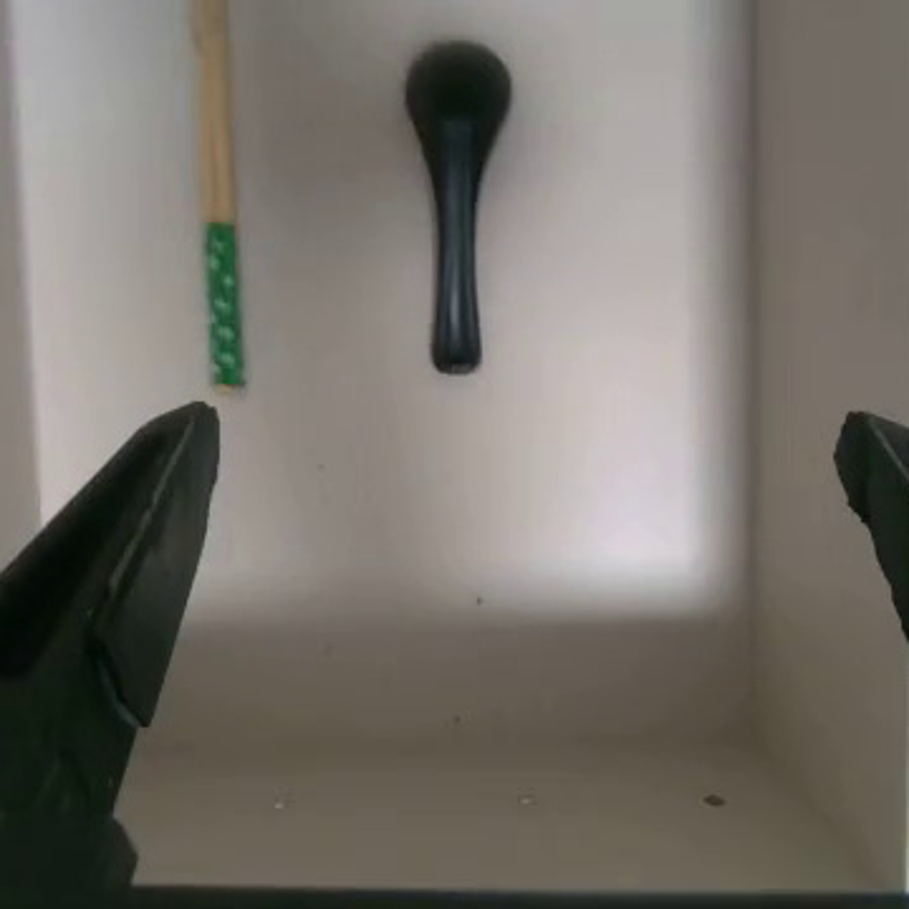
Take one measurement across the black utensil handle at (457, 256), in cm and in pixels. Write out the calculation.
True size: about 10.4 cm
Edge pixels: (457, 122), (457, 372)
Size in pixels = 372 - 122 = 250 px
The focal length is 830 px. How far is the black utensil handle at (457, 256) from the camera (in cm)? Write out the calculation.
Distance = focal length * true size / size in pixels = 830 * 10.4 / 250 = 34.5 cm
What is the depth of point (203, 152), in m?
0.35
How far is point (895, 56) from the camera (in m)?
0.26
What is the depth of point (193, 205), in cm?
36.0
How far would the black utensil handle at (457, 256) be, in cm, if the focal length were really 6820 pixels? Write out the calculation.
Distance = focal length * true size / size in pixels = 6820 * 10.4 / 250 = 283.7 cm
